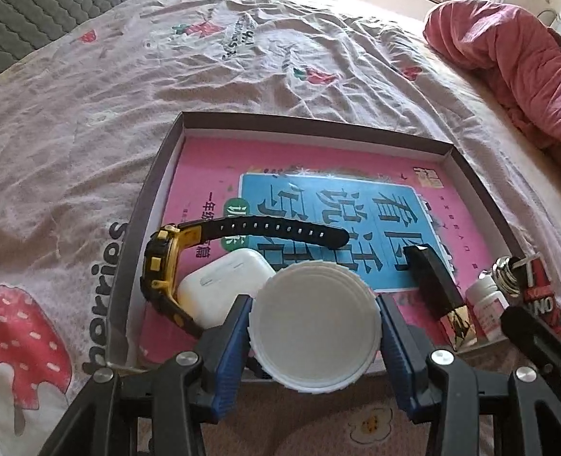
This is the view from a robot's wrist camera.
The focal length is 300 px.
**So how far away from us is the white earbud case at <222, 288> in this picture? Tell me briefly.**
About 15.9 cm from the camera.

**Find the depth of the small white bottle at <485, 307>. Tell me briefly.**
Depth: 16.8 cm.

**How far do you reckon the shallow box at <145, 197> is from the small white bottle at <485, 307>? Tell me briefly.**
About 25.3 cm, straight-line.

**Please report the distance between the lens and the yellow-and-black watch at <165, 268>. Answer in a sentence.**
It's roughly 14.3 cm from the lens.

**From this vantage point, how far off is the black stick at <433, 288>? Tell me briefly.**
Roughly 18.0 cm from the viewpoint.

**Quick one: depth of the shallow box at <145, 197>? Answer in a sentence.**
I'd estimate 18.9 cm.

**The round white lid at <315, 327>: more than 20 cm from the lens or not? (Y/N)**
N

